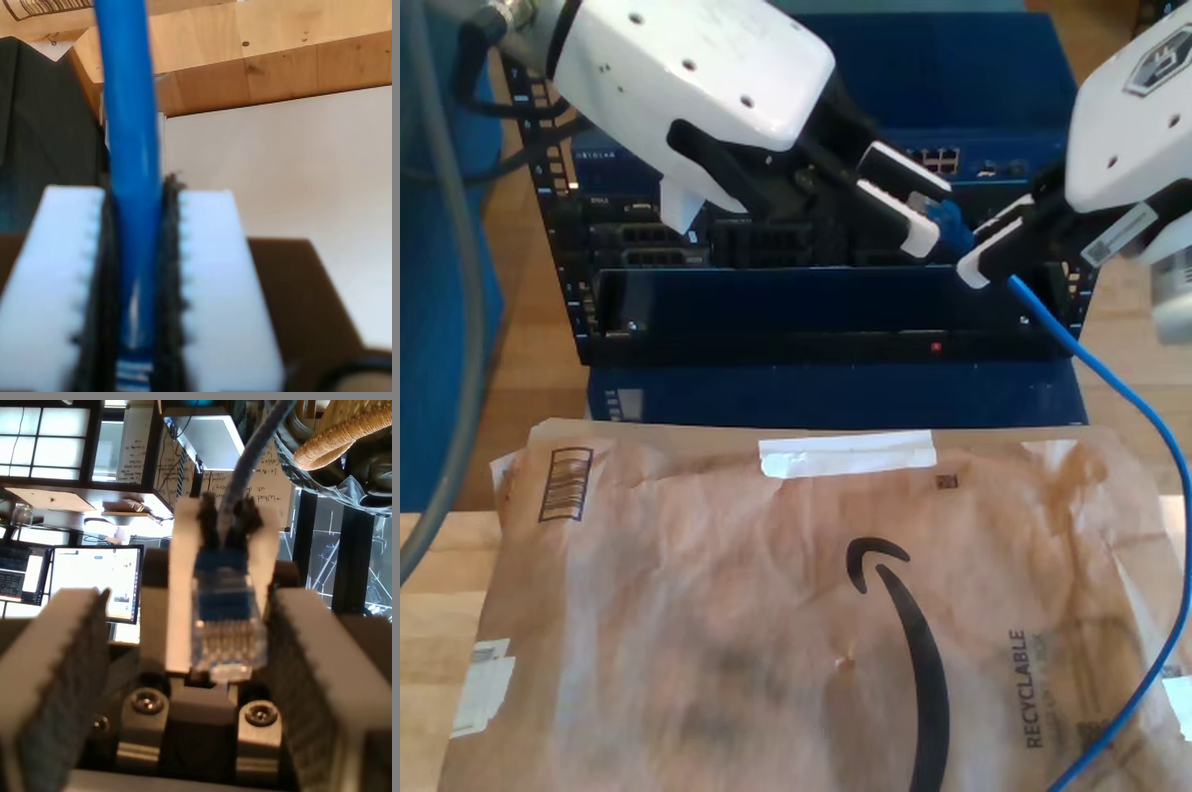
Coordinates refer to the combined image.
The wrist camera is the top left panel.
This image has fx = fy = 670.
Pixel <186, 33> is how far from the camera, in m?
0.710 meters

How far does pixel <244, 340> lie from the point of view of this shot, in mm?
74 millimeters

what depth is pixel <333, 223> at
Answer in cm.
201.5 centimeters

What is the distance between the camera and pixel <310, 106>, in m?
2.296 meters

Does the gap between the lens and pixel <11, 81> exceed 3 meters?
no

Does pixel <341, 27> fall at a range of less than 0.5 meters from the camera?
no

